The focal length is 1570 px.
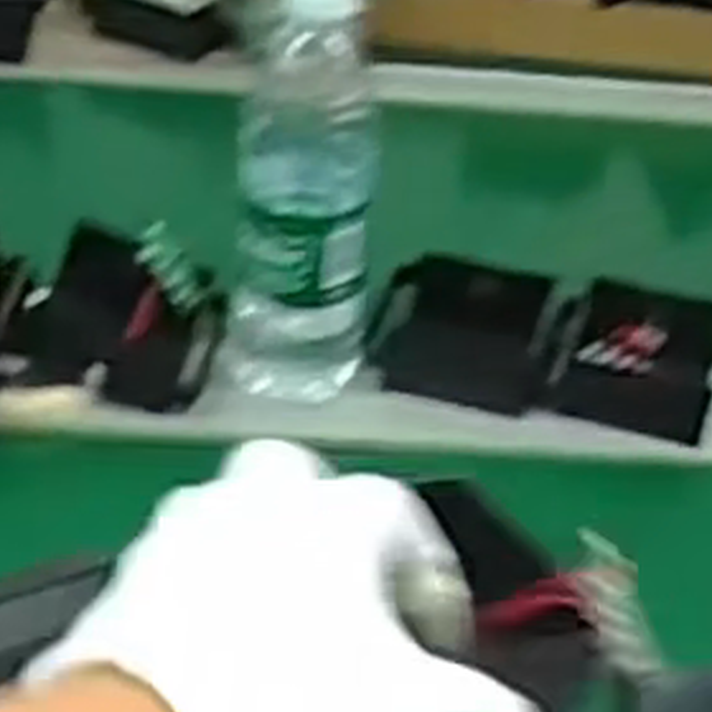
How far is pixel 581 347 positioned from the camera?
0.845 meters

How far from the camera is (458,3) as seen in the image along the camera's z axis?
109.0cm

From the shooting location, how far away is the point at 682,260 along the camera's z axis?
1219 mm

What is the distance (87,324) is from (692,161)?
559 millimetres

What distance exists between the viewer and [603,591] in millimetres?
452

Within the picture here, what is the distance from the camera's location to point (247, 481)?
1.465 feet

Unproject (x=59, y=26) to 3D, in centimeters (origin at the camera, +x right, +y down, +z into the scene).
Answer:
(-20.4, -22.5, 109.4)

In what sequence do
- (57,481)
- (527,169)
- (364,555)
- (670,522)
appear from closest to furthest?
(364,555)
(57,481)
(670,522)
(527,169)

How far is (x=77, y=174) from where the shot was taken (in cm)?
112.3

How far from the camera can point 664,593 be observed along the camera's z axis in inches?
36.58

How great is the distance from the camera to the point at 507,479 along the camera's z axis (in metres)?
0.924

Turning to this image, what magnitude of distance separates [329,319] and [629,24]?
419 millimetres

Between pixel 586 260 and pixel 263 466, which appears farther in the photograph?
pixel 586 260

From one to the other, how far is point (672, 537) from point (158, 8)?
49.3 cm

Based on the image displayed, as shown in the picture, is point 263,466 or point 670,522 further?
point 670,522

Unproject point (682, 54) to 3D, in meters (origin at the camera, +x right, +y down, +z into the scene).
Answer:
(0.228, -0.210, 1.114)

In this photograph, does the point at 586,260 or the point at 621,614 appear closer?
the point at 621,614

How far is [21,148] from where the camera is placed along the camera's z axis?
111.8 centimetres

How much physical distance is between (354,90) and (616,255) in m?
0.546

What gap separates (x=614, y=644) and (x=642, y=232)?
79.9cm

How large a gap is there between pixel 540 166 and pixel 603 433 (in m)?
0.465

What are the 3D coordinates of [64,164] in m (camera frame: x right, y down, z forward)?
(-0.206, -0.135, 1.122)

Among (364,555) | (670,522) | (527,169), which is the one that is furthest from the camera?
(527,169)
